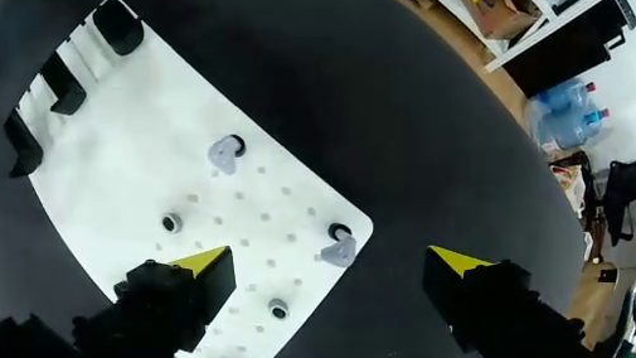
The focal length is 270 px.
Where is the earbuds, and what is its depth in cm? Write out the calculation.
Location: (223, 155)
Endpoints: (217, 168), (235, 134)
Span in the image = √((235 − 217)² + (168 − 134)²) = 38 px
True span ≈ 1.8 cm
Distance from the camera = focal length × true span ÷ span in the image = 270 × 1.8 ÷ 38 = 12.8 cm
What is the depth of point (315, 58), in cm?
18.3
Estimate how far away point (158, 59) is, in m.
0.145
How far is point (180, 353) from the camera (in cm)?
11.3
